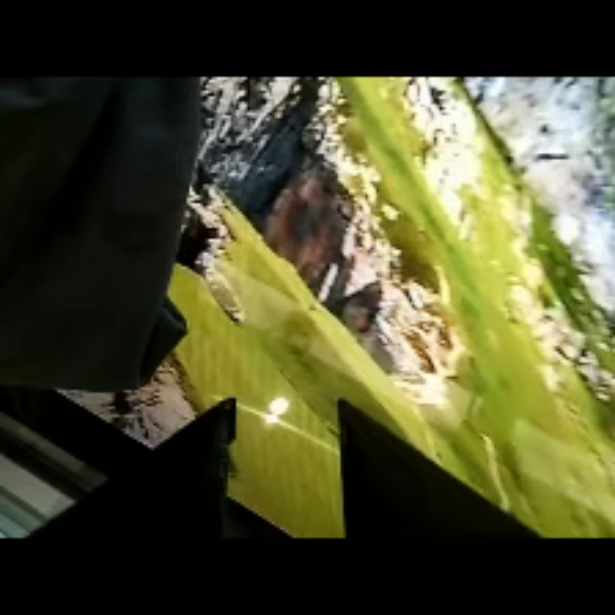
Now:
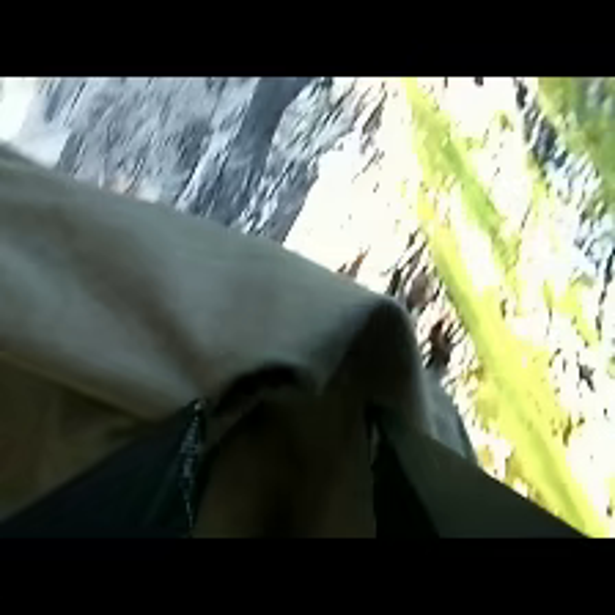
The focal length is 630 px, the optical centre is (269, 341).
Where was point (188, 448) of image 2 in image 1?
on the gripper
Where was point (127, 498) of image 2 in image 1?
on the gripper
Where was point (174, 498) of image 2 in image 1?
on the gripper
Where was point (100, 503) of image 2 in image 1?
on the gripper
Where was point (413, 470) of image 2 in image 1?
on the gripper
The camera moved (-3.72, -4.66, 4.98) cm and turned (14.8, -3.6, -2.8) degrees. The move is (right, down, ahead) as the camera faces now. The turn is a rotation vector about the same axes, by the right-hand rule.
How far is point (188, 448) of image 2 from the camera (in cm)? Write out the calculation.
In image 1: it moves with the camera, so can't triangulate
Estimated depth ≈ 14.6 cm
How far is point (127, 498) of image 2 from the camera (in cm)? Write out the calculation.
In image 1: it moves with the camera, so can't triangulate
Estimated depth ≈ 11.2 cm
